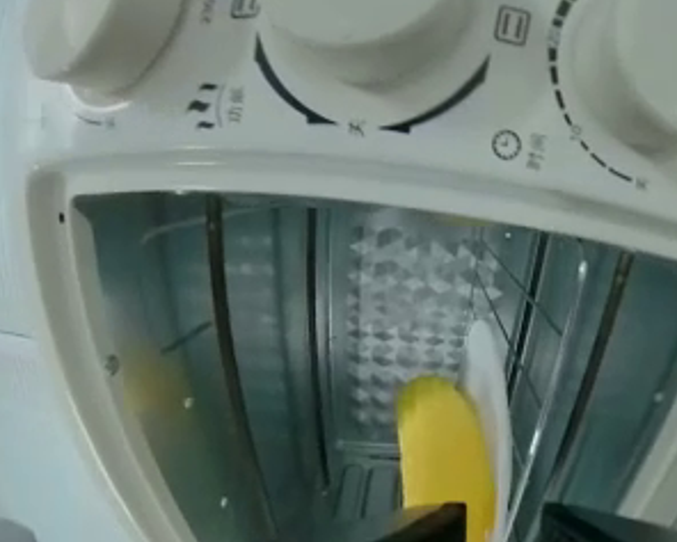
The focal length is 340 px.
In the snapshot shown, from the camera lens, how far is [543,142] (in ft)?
0.20

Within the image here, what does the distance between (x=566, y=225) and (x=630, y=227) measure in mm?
17

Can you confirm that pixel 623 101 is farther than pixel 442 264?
No

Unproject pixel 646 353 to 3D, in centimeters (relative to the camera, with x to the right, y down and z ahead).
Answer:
(12.1, 3.0, 9.8)

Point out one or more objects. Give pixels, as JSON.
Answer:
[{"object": "yellow food", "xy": [440, 449]}]

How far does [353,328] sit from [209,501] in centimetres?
22.5

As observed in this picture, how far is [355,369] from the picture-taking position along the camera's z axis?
0.38 metres

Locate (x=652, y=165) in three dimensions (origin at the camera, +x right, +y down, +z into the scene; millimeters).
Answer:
(65, -28, 54)

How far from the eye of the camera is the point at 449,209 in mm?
74

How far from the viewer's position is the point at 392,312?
353mm

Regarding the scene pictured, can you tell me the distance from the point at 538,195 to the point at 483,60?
0.098ft

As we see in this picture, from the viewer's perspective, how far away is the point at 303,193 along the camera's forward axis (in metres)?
0.08

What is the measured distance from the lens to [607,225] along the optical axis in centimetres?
6.4

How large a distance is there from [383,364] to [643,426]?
0.29 m

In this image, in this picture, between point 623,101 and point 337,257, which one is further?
point 337,257

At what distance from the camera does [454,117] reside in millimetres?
64

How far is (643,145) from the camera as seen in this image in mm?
53
